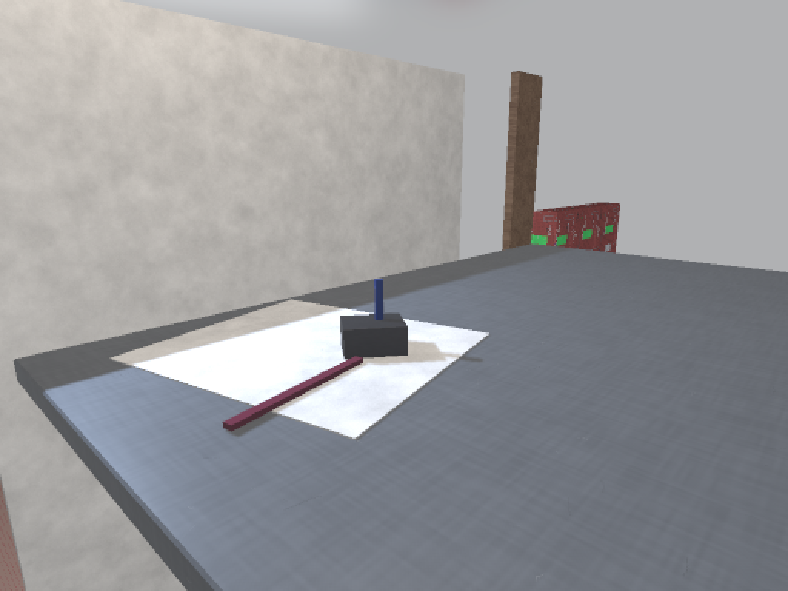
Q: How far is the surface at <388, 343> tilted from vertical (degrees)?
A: 0
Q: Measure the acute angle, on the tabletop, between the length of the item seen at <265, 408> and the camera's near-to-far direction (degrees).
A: 34
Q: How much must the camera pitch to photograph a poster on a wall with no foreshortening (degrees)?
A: 14
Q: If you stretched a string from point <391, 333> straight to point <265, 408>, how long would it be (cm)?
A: 17
